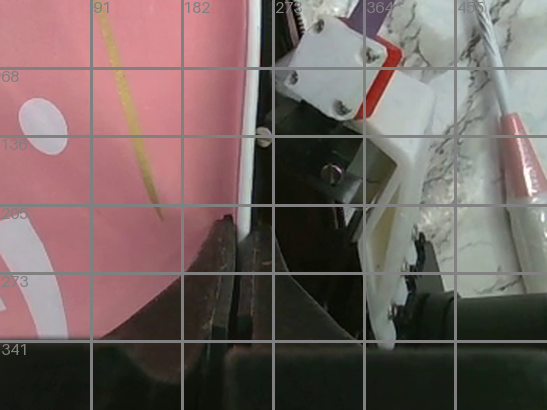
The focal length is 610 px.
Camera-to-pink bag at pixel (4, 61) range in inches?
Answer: The depth is 8.2 inches.
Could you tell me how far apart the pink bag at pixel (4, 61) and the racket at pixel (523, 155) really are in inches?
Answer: About 10.0 inches apart.
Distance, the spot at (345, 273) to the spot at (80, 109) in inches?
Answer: Around 3.9 inches, point to point.
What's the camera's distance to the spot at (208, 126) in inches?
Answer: Looks like 6.5 inches.
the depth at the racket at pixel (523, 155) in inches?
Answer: Maybe 12.7 inches.
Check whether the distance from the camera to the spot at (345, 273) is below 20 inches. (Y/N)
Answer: Y.
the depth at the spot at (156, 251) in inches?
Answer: Close to 7.3 inches.
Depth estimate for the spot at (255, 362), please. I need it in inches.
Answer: The depth is 1.4 inches.
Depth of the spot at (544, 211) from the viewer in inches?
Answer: 13.0 inches.
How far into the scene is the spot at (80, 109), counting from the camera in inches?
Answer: About 7.6 inches.
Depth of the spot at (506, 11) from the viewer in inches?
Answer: It's roughly 13.1 inches from the lens.
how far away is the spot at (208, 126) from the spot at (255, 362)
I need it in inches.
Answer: Around 5.4 inches, point to point.
